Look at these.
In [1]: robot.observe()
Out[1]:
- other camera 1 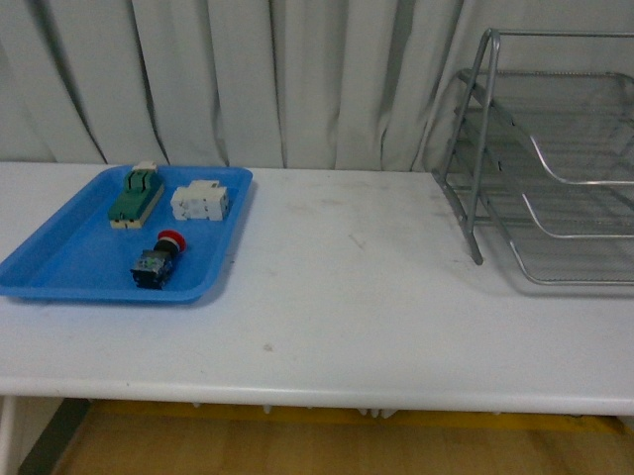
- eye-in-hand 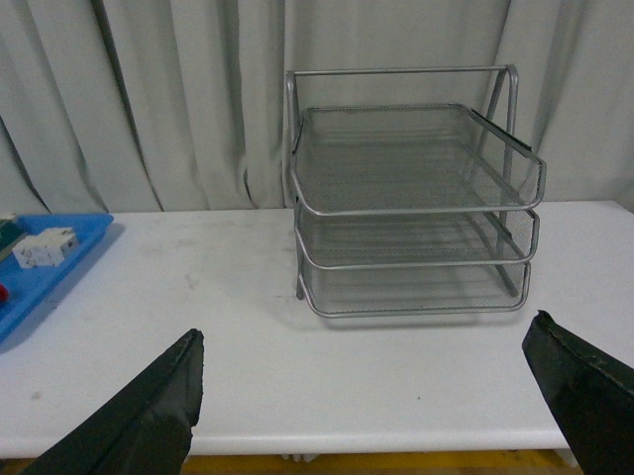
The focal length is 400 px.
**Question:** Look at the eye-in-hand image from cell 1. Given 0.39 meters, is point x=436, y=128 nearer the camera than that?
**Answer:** Nope.

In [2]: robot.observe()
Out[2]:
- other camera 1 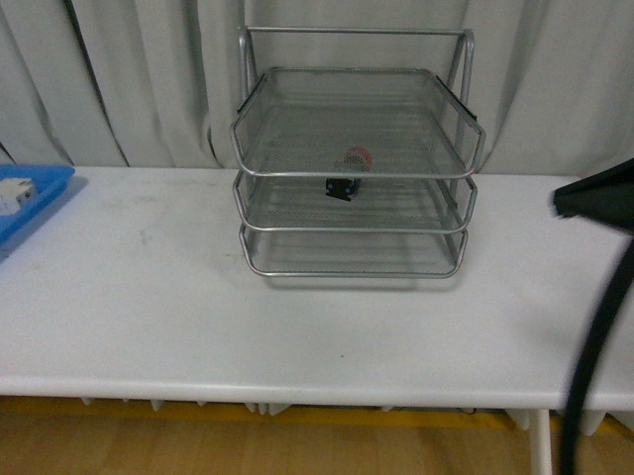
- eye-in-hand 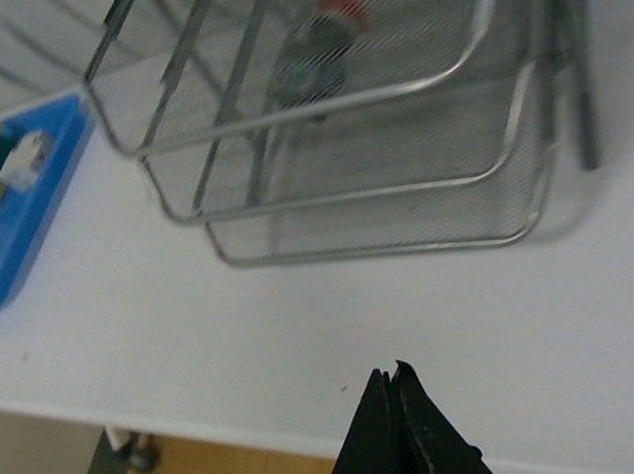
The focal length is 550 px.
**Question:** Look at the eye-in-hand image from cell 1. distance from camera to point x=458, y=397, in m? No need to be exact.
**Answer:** 0.39 meters.

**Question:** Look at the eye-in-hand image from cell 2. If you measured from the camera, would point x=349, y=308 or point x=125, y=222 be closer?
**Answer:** Point x=349, y=308.

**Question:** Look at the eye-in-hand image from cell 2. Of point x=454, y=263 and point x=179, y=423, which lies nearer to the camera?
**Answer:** Point x=454, y=263.

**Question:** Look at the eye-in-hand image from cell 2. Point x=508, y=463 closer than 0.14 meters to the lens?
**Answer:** Nope.

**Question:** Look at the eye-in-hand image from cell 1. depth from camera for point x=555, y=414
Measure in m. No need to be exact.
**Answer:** 0.09 meters.

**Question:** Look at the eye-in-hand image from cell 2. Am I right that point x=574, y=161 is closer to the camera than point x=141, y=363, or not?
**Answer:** Yep.

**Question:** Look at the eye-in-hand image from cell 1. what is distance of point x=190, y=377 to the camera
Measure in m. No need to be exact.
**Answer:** 0.09 meters.

